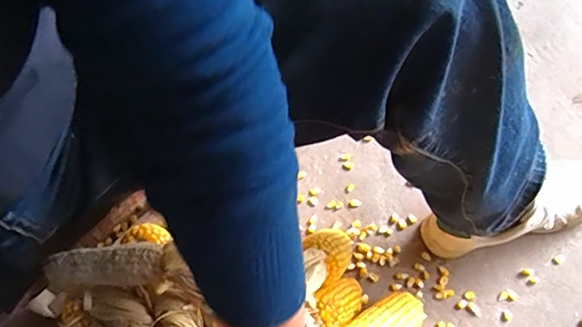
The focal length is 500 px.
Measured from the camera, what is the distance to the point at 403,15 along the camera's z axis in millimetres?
298

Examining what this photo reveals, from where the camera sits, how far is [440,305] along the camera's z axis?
0.642m

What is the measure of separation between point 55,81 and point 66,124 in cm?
3.6

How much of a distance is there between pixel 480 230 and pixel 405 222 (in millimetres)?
156

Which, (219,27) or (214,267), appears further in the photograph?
(214,267)

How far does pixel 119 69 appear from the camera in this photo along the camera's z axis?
0.214 meters

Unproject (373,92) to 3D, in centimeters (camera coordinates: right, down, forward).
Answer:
(5.4, -4.6, 32.6)

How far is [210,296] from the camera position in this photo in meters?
0.317

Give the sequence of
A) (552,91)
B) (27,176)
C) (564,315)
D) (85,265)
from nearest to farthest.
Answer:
(27,176) < (85,265) < (564,315) < (552,91)

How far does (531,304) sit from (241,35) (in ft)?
1.910

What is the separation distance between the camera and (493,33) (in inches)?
13.55

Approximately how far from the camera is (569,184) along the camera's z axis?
652 mm

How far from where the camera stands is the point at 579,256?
2.204 feet

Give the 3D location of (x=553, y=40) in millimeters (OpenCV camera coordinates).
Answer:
(430, -201, 817)

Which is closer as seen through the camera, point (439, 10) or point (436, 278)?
point (439, 10)

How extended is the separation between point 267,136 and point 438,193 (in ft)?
1.104

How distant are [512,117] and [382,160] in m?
0.322

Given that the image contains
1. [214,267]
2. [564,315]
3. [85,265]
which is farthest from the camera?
[564,315]

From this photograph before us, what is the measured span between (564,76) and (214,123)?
2.452 feet

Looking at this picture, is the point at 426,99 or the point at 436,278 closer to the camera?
the point at 426,99

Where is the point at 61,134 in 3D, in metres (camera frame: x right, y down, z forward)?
(-0.176, -0.022, 0.382)

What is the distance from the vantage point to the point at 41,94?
0.352 metres

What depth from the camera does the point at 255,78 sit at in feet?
0.798
